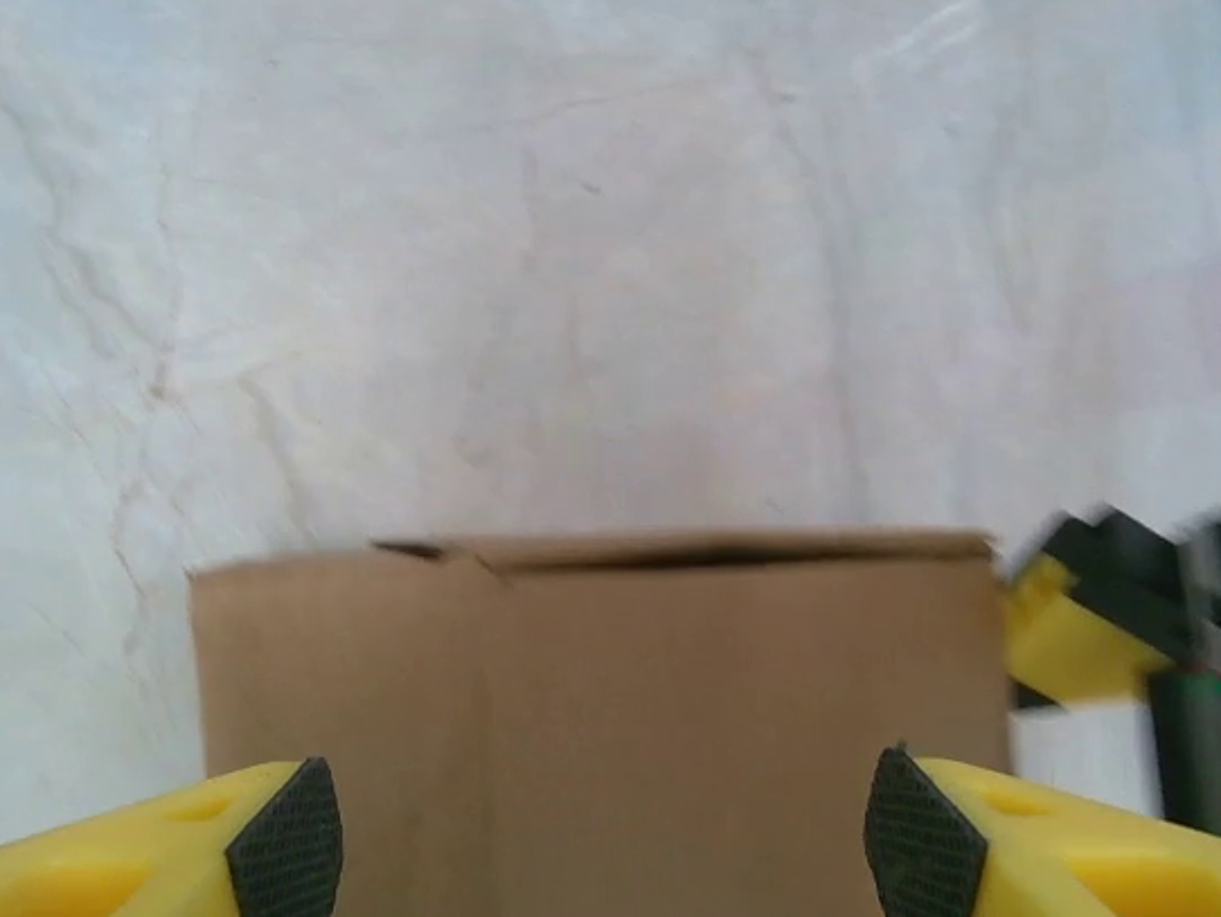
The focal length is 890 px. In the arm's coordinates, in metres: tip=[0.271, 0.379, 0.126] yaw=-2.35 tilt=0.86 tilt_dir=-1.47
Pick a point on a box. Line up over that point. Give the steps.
Box: at (600, 744)
Going straight down, the gripper lands at: (372, 746)
Error right in the image ≈ 0.040 m
Error up in the image ≈ -0.002 m
Image right, in the arm's axes = (cos(yaw), sin(yaw)) = (cos(-2.35), sin(-2.35)) = (-0.703, -0.711)
Image up, in the arm's axes = (-sin(yaw), cos(yaw)) = (0.711, -0.703)
Move = error right × image right + error up × image up = 0.040 × (-0.703, -0.711) + (-0.002) × (0.711, -0.703) = (-0.030, -0.027) m
New position = tip + move = (0.271, 0.379) + (-0.030, -0.027) = (0.241, 0.352) m
Length of the move = √((-0.030)² + (-0.027)²) = 0.040 m
Lined up before moving (within 0.02 m)? 0.040 ≥ 0.02, so no
